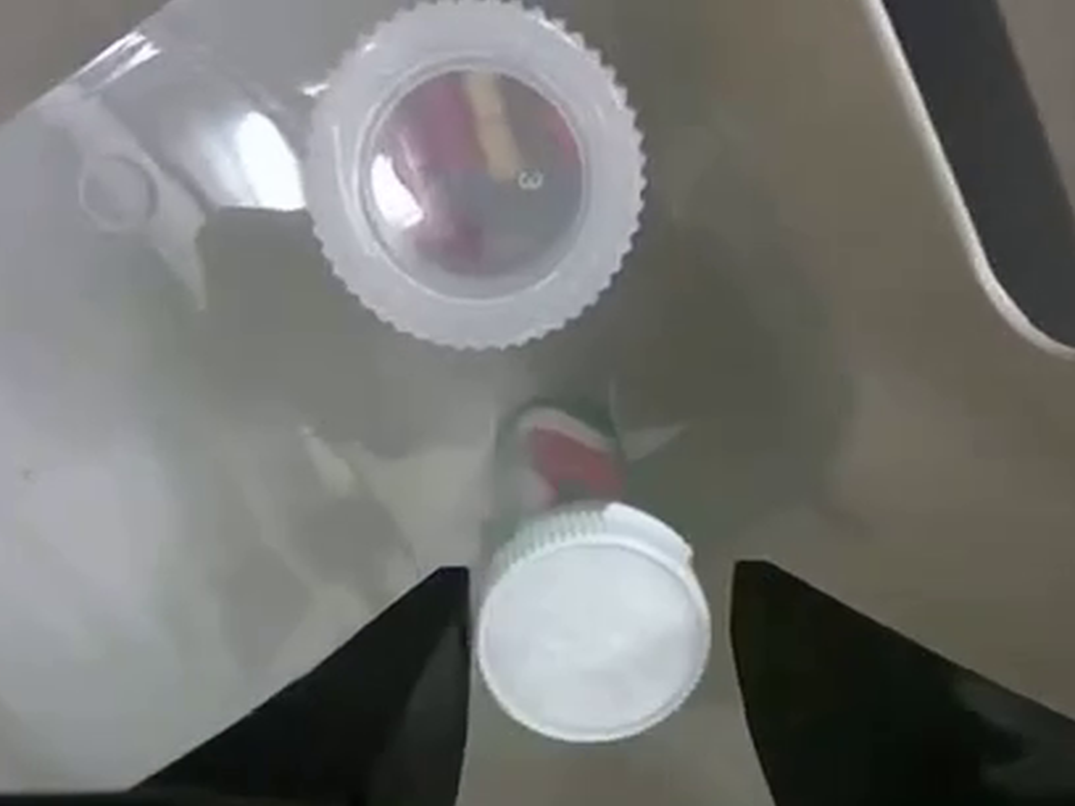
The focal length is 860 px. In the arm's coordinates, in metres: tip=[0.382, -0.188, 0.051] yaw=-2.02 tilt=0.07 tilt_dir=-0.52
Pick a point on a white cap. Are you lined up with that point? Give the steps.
White cap: pixel (591, 641)
Going straight down, the gripper lands at: (620, 610)
Error right in the image ≈ -0.005 m
Error up in the image ≈ 0.004 m
Image right, in the arm's axes = (cos(yaw), sin(yaw)) = (cos(-2.02), sin(-2.02)) = (-0.434, -0.901)
Image up, in the arm's axes = (-sin(yaw), cos(yaw)) = (0.901, -0.434)
Move = error right · image right + error up · image up = -0.005 · (-0.434, -0.901) + 0.004 · (0.901, -0.434) = (0.006, 0.003) m
Goal = tip + move = (0.382, -0.188) + (0.006, 0.003) = (0.388, -0.185) m
Distance to move = √(0.006² + 0.003²) = 0.007 m
Lined up (within 0.02 m)? 0.007 < 0.02, so yes
